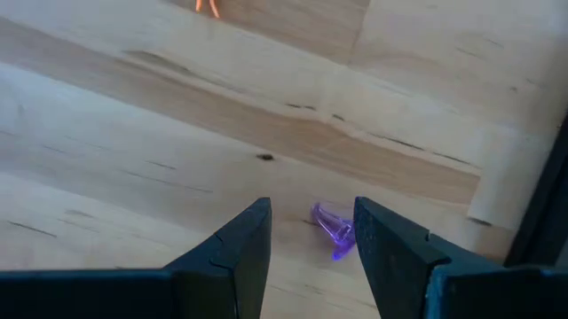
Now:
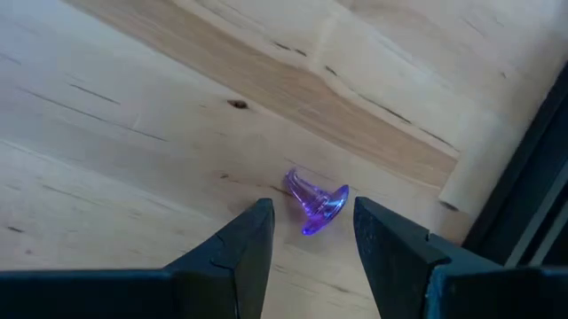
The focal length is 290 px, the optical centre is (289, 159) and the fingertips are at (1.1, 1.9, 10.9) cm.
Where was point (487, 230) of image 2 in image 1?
[529, 243]
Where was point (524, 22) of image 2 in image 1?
[524, 38]
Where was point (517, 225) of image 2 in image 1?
[560, 236]
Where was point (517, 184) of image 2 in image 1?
[555, 193]
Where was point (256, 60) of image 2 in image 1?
[274, 121]
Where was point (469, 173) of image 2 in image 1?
[497, 187]
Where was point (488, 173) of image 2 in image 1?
[519, 185]
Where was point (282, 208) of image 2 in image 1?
[312, 237]
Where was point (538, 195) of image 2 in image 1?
out of view
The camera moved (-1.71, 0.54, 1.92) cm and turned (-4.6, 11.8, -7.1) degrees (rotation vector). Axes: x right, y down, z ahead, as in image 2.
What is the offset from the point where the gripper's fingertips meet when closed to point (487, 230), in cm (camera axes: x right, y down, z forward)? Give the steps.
Same point in image 1: (529, 243)
Lens distortion: small
Without the rotation = (529, 243) rotated by (4.6, -11.8, 7.1) degrees = (430, 231)
Shift in x = 430 - 487 = -57 px
Pixels from centre = 430 - 289 = 141 px
Depth = (focal length * move right - pixels from centre * move ahead) / shift = (290 * (-1.71) - 141 * 1.92) / (-57) = (-495.9 - 270.72) / (-57) = -766.62 / (-57) = 13.4 cm
Right of the camera = (x - centre x) * depth / focal length = (487 - 289) * 13.4 / 290 = 9.1 cm
Down from the camera = (y - centre y) * depth / focal length = (230 - 159) * 13.4 / 290 = 3.3 cm
From the fingertips = (right, down, depth) - fingertips = (9.1, 3.3, 13.4) - (1.1, 1.9, 10.9) = (8.0, 1.4, 2.5) cm
Is that point where the fingertips would close? no
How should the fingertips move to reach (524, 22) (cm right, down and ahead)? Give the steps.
Same point in image 1: (524, 38)
Lens distortion: small
Without the rotation = (524, 38) rotated by (4.6, -11.8, 7.1) degrees = (456, 52)
Shift in x = 456 - 524 = -68 px
Pixels from centre = 456 - 289 = 167 px
Depth = (focal length * move right - pixels from centre * move ahead) / shift = (290 * (-1.71) - 167 * 1.92) / (-68) = (-495.9 - 320.64) / (-68) = -816.54 / (-68) = 12.0 cm
Right of the camera: about 9.9 cm
Down from the camera: about -5.8 cm
From the fingertips = (right, down, depth) - fingertips = (9.9, -5.8, 12.0) - (1.1, 1.9, 10.9) = (8.8, -7.7, 1.1) cm
Is that point where the fingertips would close? no
